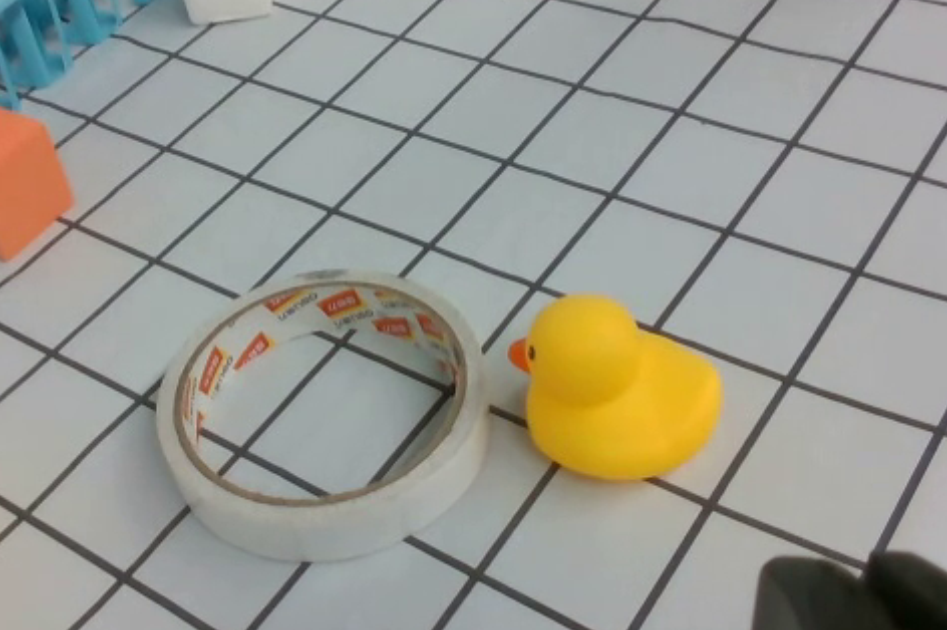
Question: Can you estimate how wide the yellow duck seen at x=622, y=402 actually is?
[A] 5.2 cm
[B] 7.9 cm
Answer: A

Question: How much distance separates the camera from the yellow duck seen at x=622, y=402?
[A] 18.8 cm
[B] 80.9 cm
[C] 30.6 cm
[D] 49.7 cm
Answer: C

